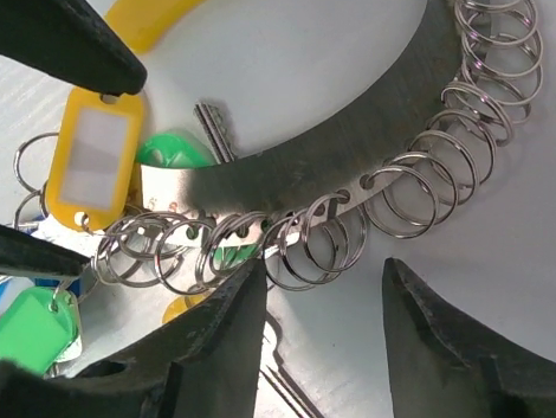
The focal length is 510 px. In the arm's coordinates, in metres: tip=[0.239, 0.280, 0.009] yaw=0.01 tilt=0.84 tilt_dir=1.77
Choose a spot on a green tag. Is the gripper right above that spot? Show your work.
Green tag: pixel (34, 333)
Spot straight below the gripper: (326, 266)
Error right in the picture: about -0.089 m
Error up in the picture: about -0.021 m
Picture right, in the arm's axes = (cos(yaw), sin(yaw)) = (cos(0.01), sin(0.01)) = (1.000, 0.010)
Picture up, in the arm's axes = (-sin(yaw), cos(yaw)) = (-0.010, 1.000)
Move = error right * picture right + error up * picture up = -0.089 * (1.000, 0.010) + (-0.021) * (-0.010, 1.000) = (-0.089, -0.022) m
Goal = tip + move = (0.239, 0.280) + (-0.089, -0.022) = (0.150, 0.258) m
Distance to move = sqrt((-0.089)^2 + (-0.022)^2) = 0.092 m
Lined up (within 0.02 m)? 0.092 >= 0.02, so no
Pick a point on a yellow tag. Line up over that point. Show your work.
Yellow tag: pixel (101, 126)
Spot straight below the gripper: (326, 266)
Error right in the picture: about -0.066 m
Error up in the picture: about 0.043 m
Picture right, in the arm's axes = (cos(yaw), sin(yaw)) = (cos(0.01), sin(0.01)) = (1.000, 0.010)
Picture up, in the arm's axes = (-sin(yaw), cos(yaw)) = (-0.010, 1.000)
Move = error right * picture right + error up * picture up = -0.066 * (1.000, 0.010) + 0.043 * (-0.010, 1.000) = (-0.066, 0.042) m
Goal = tip + move = (0.239, 0.280) + (-0.066, 0.042) = (0.173, 0.322) m
Distance to move = sqrt((-0.066)^2 + 0.042^2) = 0.078 m
Lined up before moving (within 0.02 m)? 0.078 >= 0.02, so no
